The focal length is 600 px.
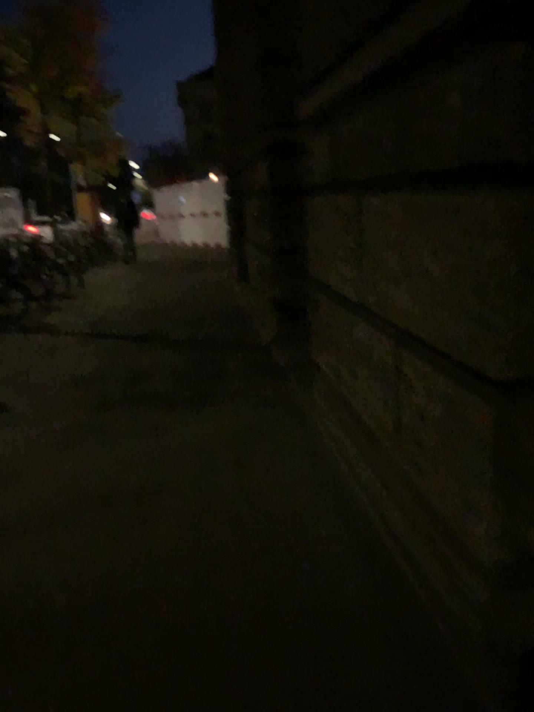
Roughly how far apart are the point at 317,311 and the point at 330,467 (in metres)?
0.92

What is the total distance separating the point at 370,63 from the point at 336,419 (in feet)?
5.74

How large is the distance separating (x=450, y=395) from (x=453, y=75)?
2.76 ft

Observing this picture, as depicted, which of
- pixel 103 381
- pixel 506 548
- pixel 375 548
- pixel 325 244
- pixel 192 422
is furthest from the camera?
pixel 103 381

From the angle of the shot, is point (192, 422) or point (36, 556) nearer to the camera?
point (36, 556)

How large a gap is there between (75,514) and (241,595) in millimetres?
1005

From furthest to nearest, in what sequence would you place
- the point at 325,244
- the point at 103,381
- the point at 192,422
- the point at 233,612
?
the point at 103,381, the point at 192,422, the point at 325,244, the point at 233,612

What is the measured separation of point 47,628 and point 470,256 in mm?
1739

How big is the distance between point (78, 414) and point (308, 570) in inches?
92.6

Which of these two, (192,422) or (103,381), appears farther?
(103,381)

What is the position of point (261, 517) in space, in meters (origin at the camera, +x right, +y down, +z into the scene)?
(-0.02, 0.71, 2.52)

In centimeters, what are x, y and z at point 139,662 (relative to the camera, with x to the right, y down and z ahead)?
(-38, 93, 177)

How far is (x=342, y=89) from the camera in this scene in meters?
2.46

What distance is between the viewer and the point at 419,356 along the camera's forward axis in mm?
1895

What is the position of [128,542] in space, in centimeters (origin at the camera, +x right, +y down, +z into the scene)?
(-56, 79, 241)

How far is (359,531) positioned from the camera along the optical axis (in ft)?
7.76

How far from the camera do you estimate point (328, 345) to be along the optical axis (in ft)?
10.4

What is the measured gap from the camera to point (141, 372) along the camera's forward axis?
4.89 meters

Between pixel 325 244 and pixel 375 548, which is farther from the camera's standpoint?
pixel 325 244

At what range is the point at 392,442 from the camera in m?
2.26

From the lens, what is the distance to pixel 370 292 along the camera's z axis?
2371mm

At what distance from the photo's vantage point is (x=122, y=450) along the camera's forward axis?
333cm

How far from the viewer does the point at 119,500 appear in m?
2.76
